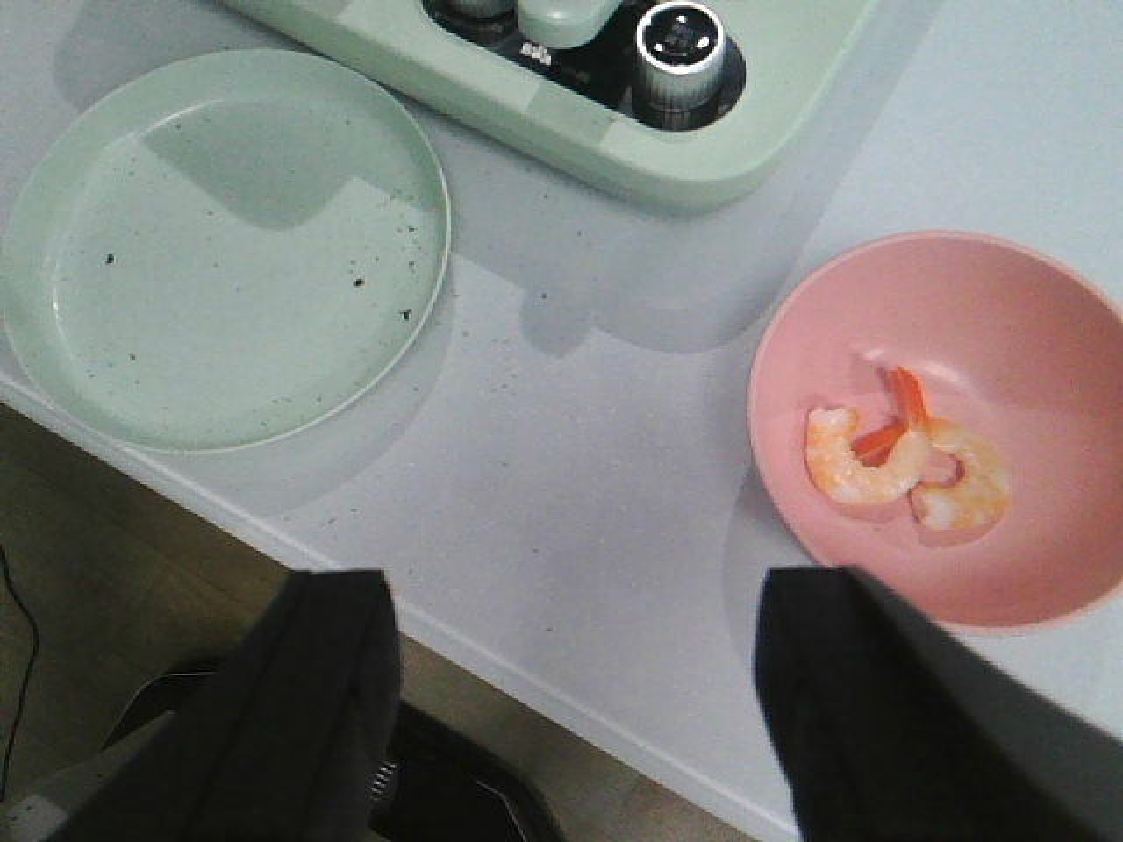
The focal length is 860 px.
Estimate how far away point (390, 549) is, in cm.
32.6
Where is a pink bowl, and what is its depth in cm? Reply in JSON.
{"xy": [1011, 342], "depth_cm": 31.1}
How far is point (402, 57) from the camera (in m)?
0.33
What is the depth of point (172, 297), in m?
0.36
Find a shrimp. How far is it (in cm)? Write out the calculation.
Position in the image: (965, 504)
Endpoints: (951, 528), (976, 433)
Size in pixels = √((976 - 951)² + (528 - 433)²) = 98 px
Physical size ≈ 3.8 cm
Distance = focal length · physical size / size in pixels = 860 · 3.8 / 98 = 33.3 cm
